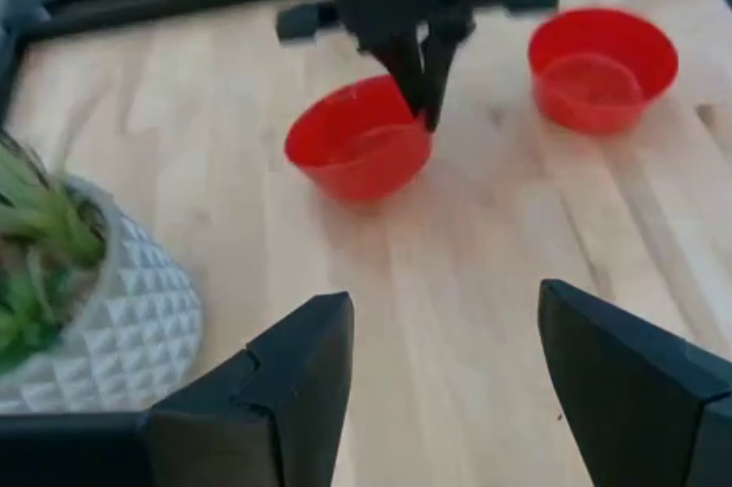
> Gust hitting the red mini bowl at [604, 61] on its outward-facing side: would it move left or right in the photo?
left
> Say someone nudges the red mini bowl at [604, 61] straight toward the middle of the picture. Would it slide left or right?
left
